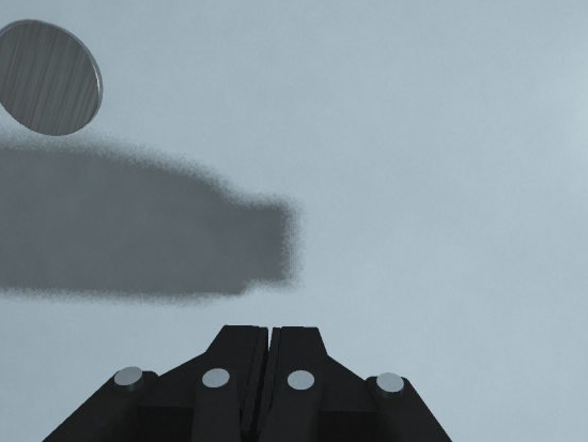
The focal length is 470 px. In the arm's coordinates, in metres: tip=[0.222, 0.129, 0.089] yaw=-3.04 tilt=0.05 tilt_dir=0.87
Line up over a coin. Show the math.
Coin: pixel (46, 78)
Going straight down, the gripper lands at: (283, 289)
Error right in the picture ≈ -0.052 m
Error up in the picture ≈ 0.054 m
Picture right, in the arm's axes = (cos(yaw), sin(yaw)) = (cos(-3.04), sin(-3.04)) = (-0.995, -0.101)
Picture up, in the arm's axes = (-sin(yaw), cos(yaw)) = (0.101, -0.995)
Move = error right * picture right + error up * picture up = -0.052 * (-0.995, -0.101) + 0.054 * (0.101, -0.995) = (0.057, -0.048) m
Target = tip + move = (0.222, 0.129) + (0.057, -0.048) = (0.279, 0.081) m
Length of the move = sqrt(0.057^2 + (-0.048)^2) = 0.075 m
Lined up before the move (within 0.02 m)? 0.075 >= 0.02, so no
